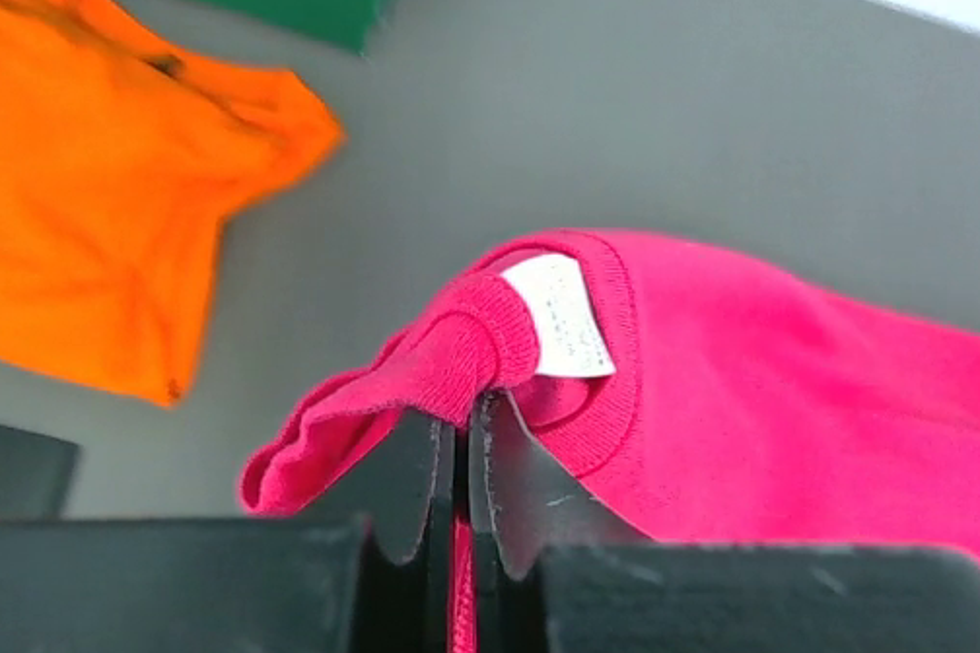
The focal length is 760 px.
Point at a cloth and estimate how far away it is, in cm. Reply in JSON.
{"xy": [63, 171], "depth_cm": 40.9}
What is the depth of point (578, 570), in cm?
3.3
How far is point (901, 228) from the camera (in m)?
0.533
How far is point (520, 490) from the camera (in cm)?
8.7
